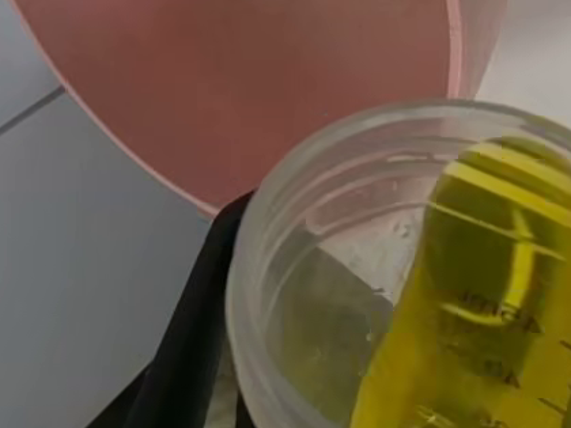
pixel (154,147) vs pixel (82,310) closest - Pixel (154,147).
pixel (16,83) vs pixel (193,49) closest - Pixel (193,49).
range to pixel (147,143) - 0.265 m.
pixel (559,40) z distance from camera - 0.247 m.
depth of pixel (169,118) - 0.268 m.
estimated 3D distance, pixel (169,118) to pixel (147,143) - 0.010 m.
